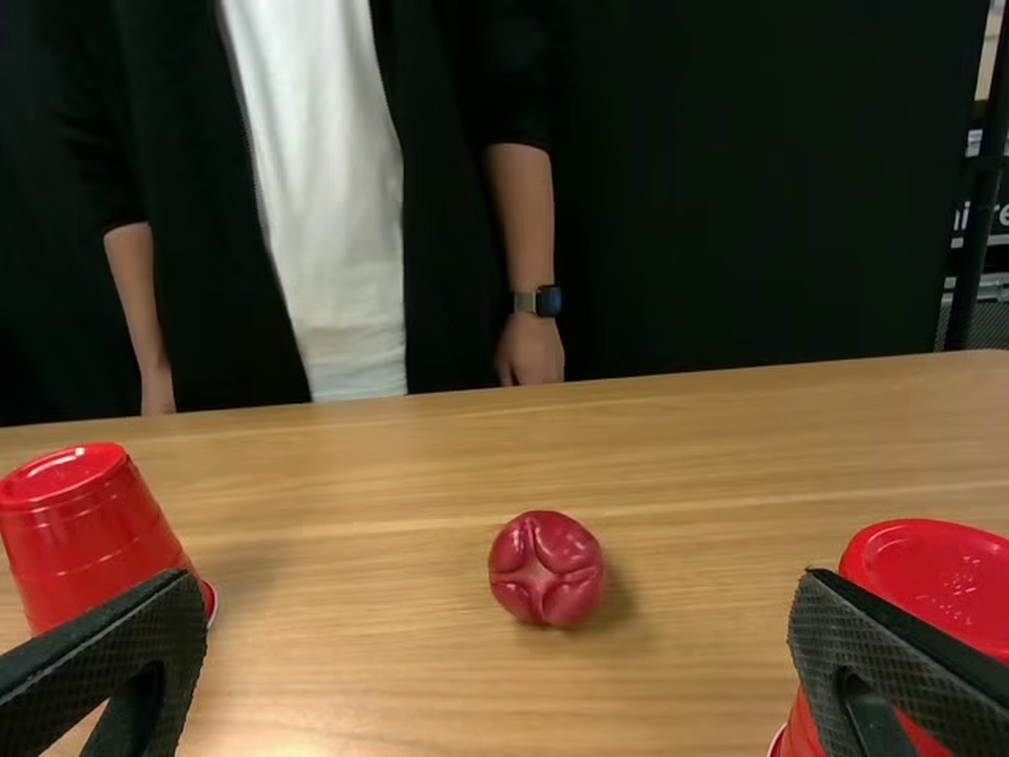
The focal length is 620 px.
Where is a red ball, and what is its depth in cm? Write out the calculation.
Pixel: (547, 570)
Endpoints: (489, 569), (604, 569)
Size in the image = 604 - 489 = 115 px
True size ≈ 6.2 cm
Distance from the camera = focal length * true size / size in the image = 620 * 6.2 / 115 = 33.4 cm
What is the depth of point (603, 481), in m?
0.461
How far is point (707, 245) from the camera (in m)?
0.842
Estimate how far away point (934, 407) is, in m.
0.507
